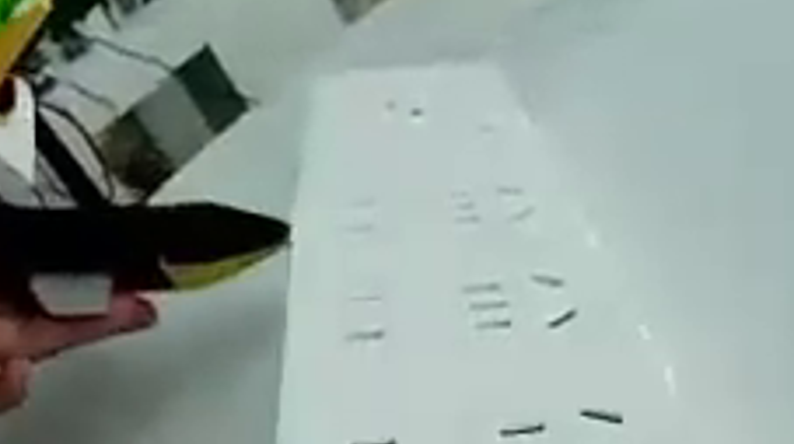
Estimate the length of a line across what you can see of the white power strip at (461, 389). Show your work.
Real span ≈ 7.0 cm
Edges: (281, 389), (680, 389)
Span in the image = 680 - 281 = 399 px
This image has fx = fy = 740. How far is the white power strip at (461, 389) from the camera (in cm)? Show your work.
Depth = focal length × real span / span in the image = 740 × 7.0 / 399 = 13.0 cm
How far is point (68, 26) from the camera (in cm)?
258.8
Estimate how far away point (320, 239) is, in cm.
17.3
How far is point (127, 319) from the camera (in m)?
0.25
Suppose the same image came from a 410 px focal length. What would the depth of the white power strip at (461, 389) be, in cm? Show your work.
Depth = focal length × real span / span in the image = 410 × 7.0 / 399 = 7.2 cm
